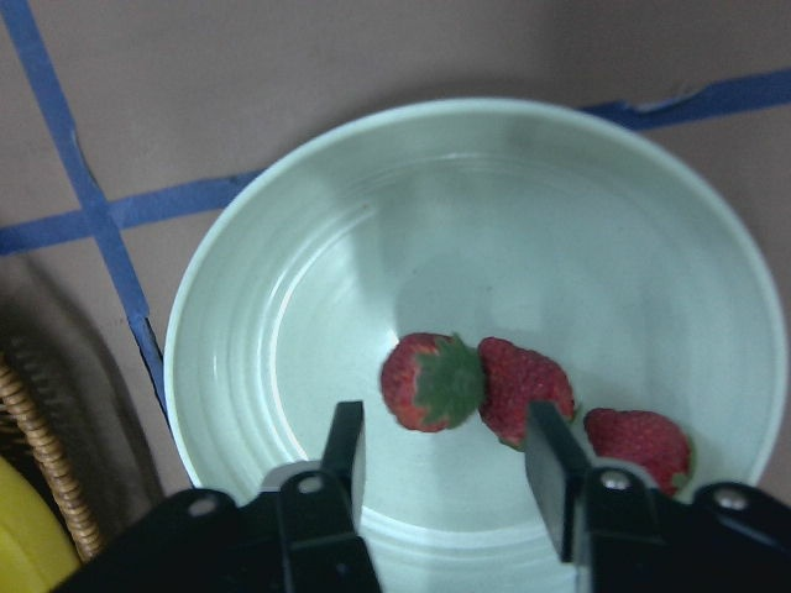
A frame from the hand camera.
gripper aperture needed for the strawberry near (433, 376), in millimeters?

approximately 33mm

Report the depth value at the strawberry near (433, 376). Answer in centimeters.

approximately 17.8cm

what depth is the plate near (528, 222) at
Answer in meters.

approximately 0.178m

